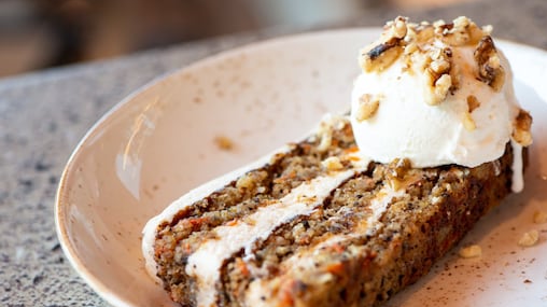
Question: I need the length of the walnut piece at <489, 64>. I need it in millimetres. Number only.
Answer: 17

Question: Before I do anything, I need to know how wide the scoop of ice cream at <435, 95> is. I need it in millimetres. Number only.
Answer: 53

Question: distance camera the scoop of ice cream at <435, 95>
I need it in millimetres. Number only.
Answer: 340

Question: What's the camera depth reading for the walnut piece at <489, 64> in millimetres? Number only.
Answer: 347

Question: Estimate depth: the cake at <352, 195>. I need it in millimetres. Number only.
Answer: 344

